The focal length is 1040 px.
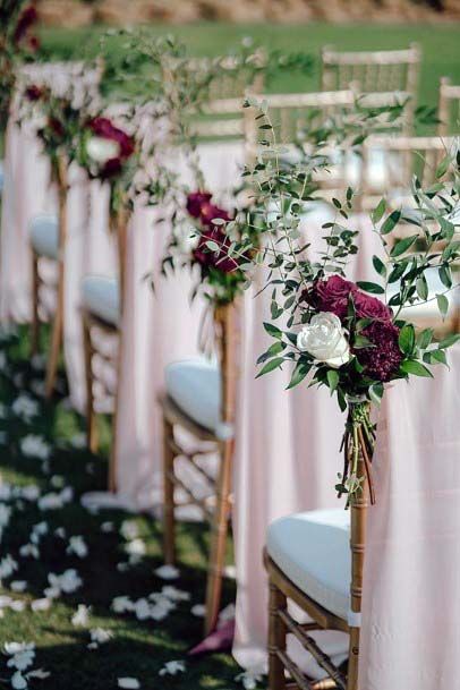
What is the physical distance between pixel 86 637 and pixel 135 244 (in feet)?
4.08

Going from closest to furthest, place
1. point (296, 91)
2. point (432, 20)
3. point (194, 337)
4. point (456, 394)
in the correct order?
point (456, 394) < point (194, 337) < point (296, 91) < point (432, 20)

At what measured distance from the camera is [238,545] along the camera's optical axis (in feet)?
8.68

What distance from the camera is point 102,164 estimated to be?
10.6ft

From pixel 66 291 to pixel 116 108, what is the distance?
83 cm

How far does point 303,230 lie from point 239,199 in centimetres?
102

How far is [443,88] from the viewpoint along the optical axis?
448cm

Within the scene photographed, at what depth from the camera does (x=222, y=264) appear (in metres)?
2.37

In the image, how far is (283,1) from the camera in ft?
54.2

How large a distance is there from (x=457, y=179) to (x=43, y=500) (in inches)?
88.6

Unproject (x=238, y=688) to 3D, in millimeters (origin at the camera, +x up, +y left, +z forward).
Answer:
(-833, -21, 2516)

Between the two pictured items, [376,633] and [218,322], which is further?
[218,322]

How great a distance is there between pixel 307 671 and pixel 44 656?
666mm

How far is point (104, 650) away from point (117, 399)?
3.41 feet

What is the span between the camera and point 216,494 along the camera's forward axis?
2.76m

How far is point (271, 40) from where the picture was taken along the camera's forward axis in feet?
45.0

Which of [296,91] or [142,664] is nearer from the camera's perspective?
[142,664]

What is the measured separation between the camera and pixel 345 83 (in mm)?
6211

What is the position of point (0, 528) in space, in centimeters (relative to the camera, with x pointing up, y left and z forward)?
(-59, 73, 330)

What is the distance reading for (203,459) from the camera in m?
3.51

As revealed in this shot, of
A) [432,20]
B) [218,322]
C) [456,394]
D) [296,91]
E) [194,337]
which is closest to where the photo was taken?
[456,394]

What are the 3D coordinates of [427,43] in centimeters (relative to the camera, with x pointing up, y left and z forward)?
(423, -277, 1454)

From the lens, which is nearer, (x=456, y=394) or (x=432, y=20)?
(x=456, y=394)
